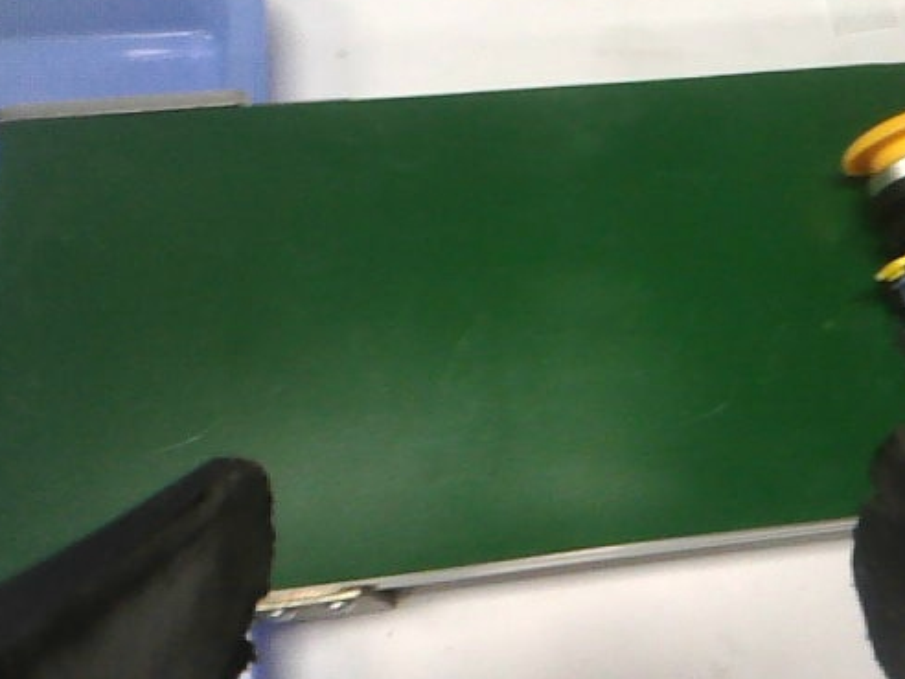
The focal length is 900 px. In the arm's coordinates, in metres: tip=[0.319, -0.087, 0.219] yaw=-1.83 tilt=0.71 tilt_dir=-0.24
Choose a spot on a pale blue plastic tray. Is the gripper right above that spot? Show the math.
Pale blue plastic tray: pixel (116, 15)
Spot straight below the gripper: (562, 624)
Error right in the picture ≈ -0.183 m
Error up in the picture ≈ 0.222 m
Picture right, in the arm's axes = (cos(yaw), sin(yaw)) = (cos(-1.83), sin(-1.83)) = (-0.256, -0.967)
Picture up, in the arm's axes = (-sin(yaw), cos(yaw)) = (0.967, -0.256)
Move = error right × picture right + error up × picture up = -0.183 × (-0.256, -0.967) + 0.222 × (0.967, -0.256) = (0.262, 0.120) m
Goal = tip + move = (0.319, -0.087) + (0.262, 0.120) = (0.581, 0.033) m
Length of the move = √(0.262² + 0.120²) = 0.288 m
Lined up (within 0.02 m)? 0.288 ≥ 0.02, so no
